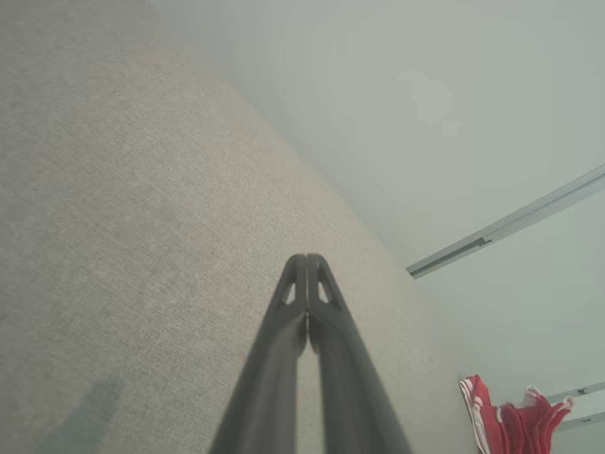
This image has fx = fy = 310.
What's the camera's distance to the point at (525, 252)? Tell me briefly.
35 inches, roughly.
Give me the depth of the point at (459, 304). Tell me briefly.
I'd estimate 41 inches.
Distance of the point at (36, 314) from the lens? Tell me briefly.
Its depth is about 6 inches.
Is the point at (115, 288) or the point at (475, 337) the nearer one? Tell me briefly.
The point at (115, 288), it seems.
